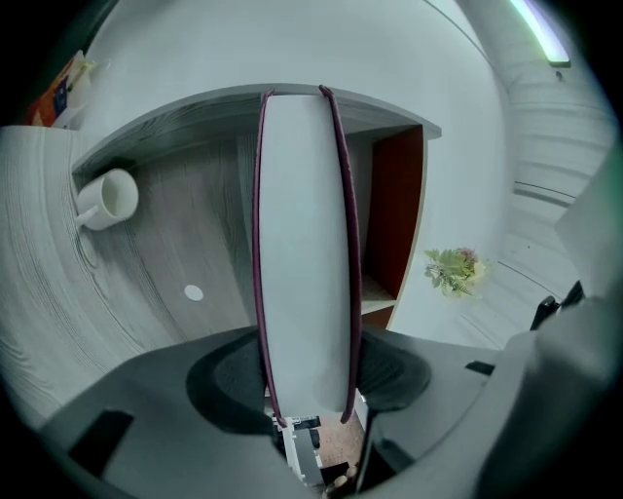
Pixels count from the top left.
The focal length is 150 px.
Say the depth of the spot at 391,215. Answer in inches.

10 in from the camera.

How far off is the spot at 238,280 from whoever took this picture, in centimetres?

Maybe 31 cm.

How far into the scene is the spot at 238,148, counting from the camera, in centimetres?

Roughly 22 cm from the viewpoint.

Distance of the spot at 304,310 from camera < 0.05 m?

no

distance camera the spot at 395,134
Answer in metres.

0.20 m.

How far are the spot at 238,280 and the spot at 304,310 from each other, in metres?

Just about 0.29 m.

